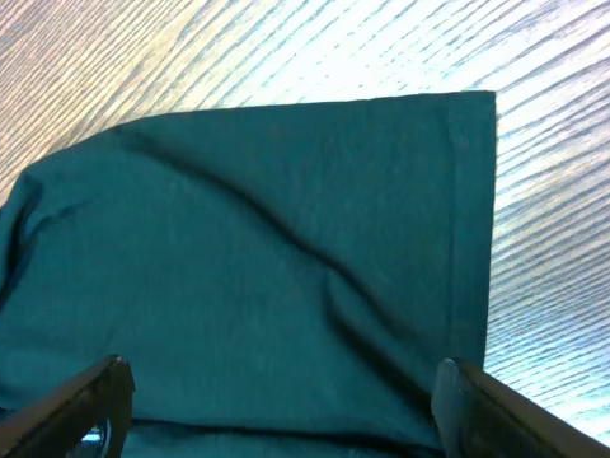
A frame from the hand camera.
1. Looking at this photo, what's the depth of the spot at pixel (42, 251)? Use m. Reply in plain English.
The distance between the lens and the spot at pixel (42, 251) is 0.290 m.
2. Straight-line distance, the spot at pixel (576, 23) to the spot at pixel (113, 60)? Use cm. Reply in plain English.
The 3D distance between the spot at pixel (576, 23) and the spot at pixel (113, 60) comes to 25.9 cm.
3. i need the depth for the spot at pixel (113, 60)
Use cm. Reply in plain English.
The distance between the lens and the spot at pixel (113, 60) is 26.4 cm.
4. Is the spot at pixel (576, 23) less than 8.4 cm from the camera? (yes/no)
no
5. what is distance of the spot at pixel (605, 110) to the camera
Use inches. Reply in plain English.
In this image, the depth of the spot at pixel (605, 110) is roughly 7.3 in.
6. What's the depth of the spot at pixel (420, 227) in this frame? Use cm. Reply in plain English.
The spot at pixel (420, 227) is at a depth of 21.4 cm.
